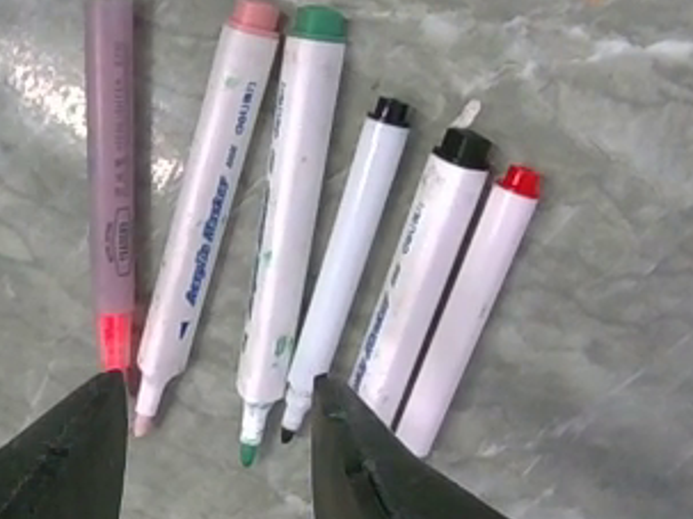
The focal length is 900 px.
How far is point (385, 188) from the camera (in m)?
0.202
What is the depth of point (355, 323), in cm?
21.8
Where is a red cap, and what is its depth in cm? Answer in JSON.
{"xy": [520, 181], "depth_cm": 19.2}
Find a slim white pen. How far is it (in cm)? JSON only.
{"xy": [383, 131], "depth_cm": 19.6}
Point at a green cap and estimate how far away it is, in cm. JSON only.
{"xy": [316, 21], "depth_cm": 19.3}
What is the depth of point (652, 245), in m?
0.195
